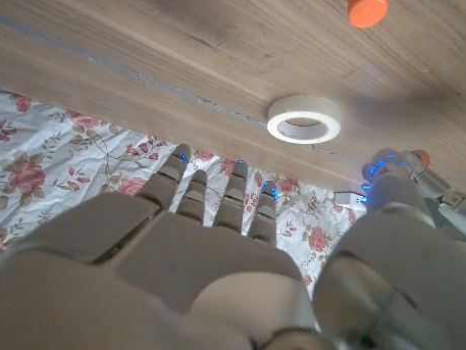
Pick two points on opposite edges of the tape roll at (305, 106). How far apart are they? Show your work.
Physical span ≈ 10.1 cm
Edge pixels: (268, 119), (340, 119)
Span in the image = 340 - 268 = 72 px
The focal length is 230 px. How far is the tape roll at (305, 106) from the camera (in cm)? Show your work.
Depth = focal length · physical span / span in the image = 230 · 10.1 / 72 = 32.3 cm
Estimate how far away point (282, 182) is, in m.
0.763
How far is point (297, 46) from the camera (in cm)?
23.7
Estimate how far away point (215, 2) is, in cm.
20.3
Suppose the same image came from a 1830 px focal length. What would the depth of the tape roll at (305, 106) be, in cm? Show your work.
Depth = focal length · physical span / span in the image = 1830 · 10.1 / 72 = 256.7 cm
